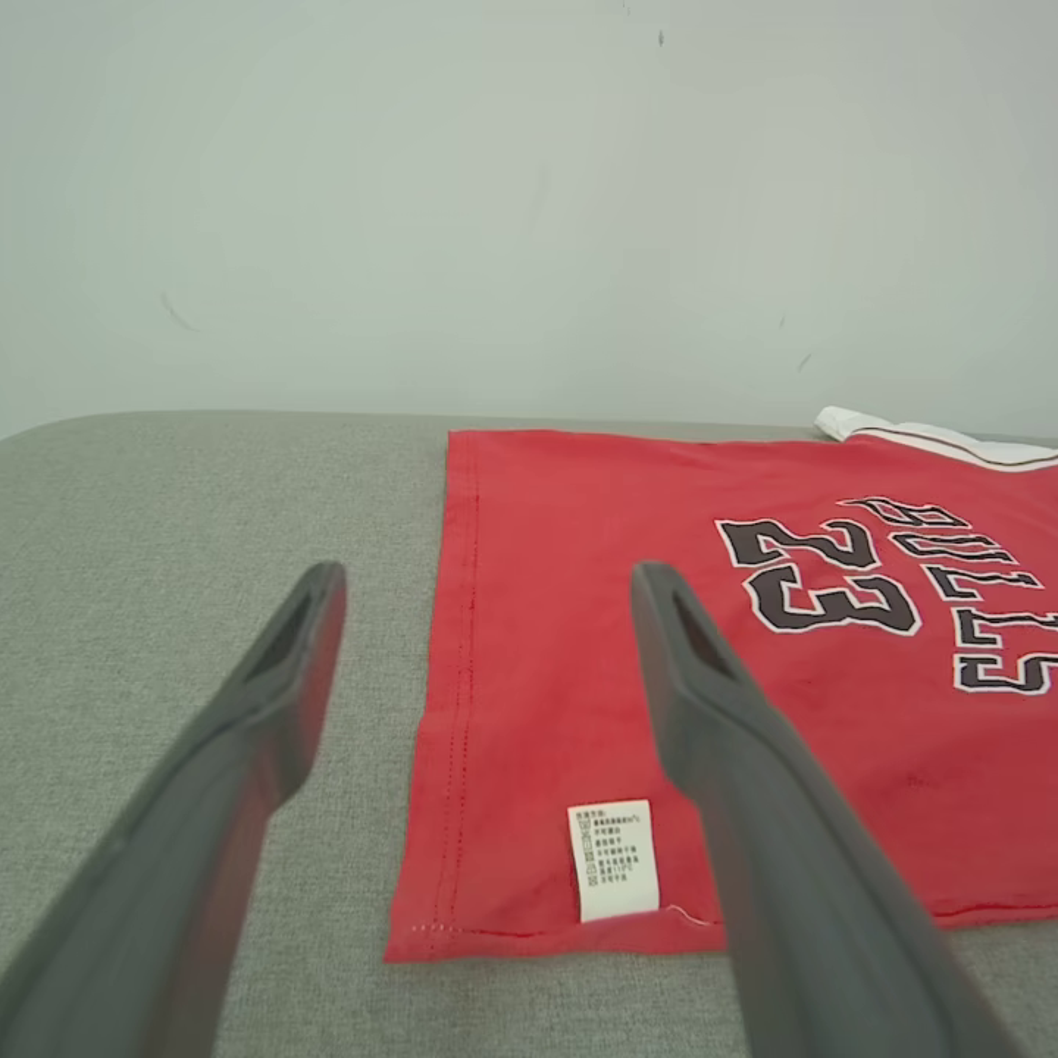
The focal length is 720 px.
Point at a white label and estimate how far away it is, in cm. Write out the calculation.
Pixel: (610, 860)
Edge pixels: (575, 865), (653, 854)
Size in the image = √((653 − 575)² + (865 − 854)²) = 79 px
Physical size ≈ 2.5 cm
Depth = focal length × physical size ÷ size in the image = 720 × 2.5 ÷ 79 = 22.8 cm
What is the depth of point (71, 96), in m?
0.531
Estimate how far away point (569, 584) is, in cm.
32.7
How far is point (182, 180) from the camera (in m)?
0.566
